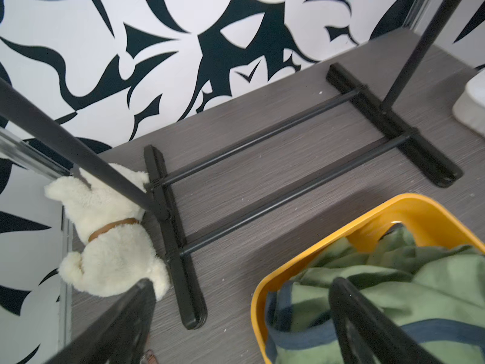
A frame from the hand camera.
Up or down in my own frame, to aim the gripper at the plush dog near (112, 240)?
down
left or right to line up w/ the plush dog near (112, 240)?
left
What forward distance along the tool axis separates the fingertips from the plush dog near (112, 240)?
0.203 meters
